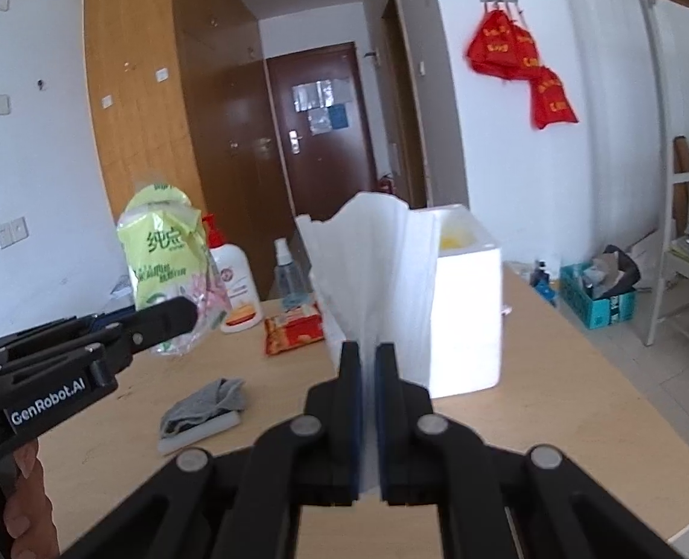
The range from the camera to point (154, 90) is 1.49 m.
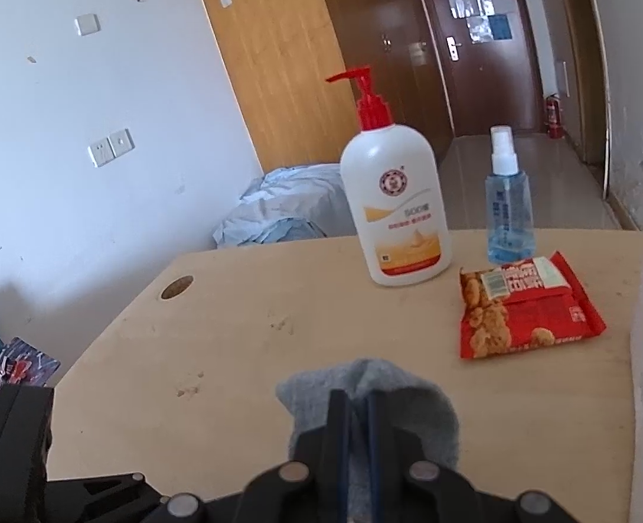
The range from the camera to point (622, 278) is 0.24 m.
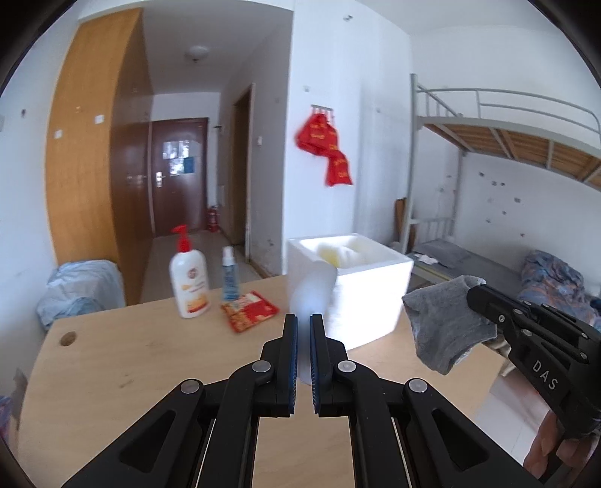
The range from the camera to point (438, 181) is 2.04 m.
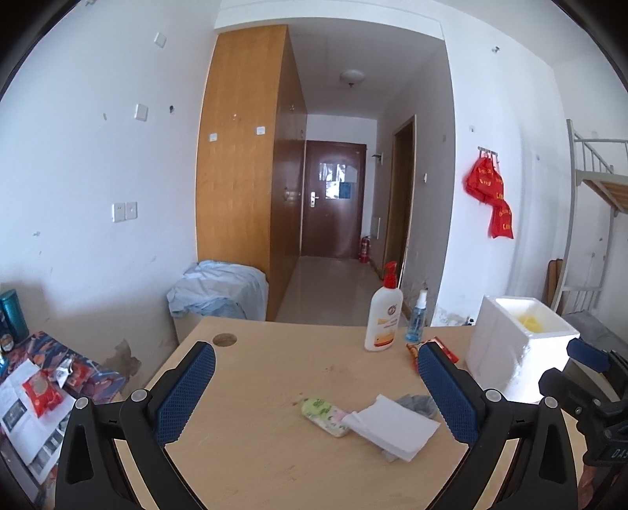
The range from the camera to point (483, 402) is 0.06 m.
